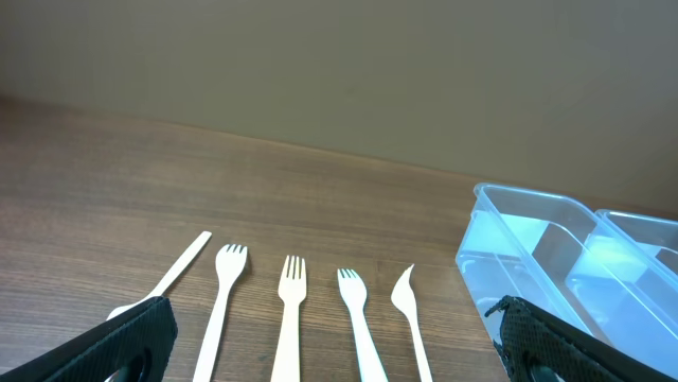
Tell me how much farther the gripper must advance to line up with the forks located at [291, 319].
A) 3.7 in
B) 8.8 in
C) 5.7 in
C)
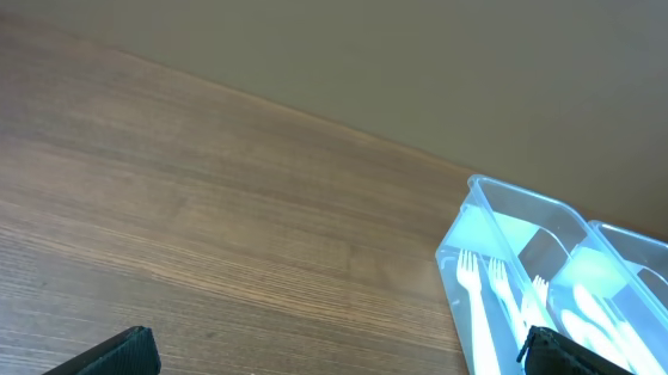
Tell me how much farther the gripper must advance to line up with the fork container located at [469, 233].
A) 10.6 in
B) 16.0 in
A)
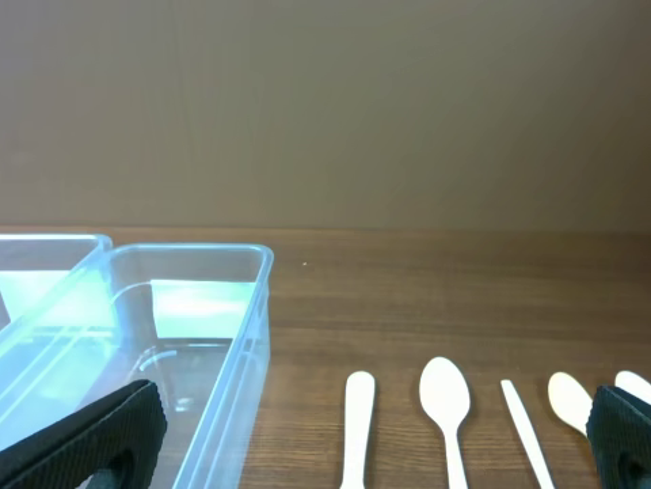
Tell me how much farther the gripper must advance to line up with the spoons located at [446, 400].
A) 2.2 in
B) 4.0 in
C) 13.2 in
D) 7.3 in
D)
